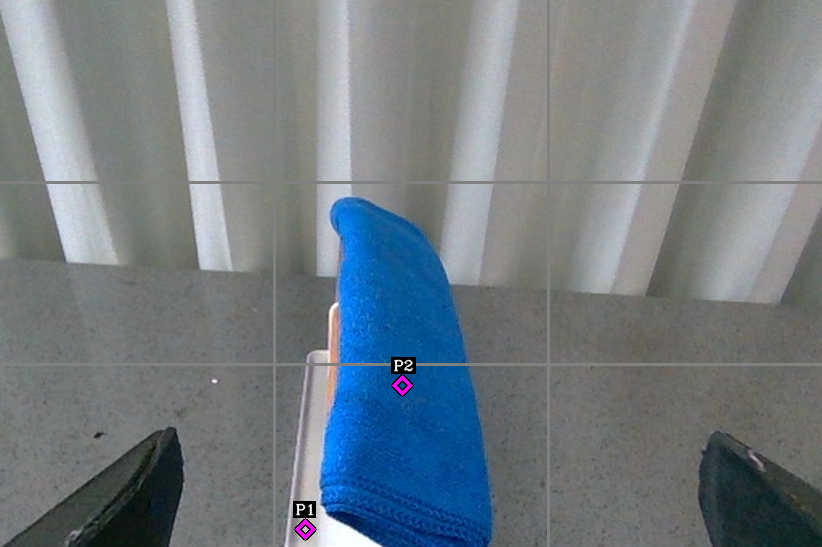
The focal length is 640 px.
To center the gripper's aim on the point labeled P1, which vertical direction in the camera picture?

Down, in the image.

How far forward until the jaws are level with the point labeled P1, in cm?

Something like 22.9 centimetres.

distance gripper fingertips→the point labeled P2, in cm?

25.6 centimetres.

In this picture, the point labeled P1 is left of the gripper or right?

From what I can see, left.

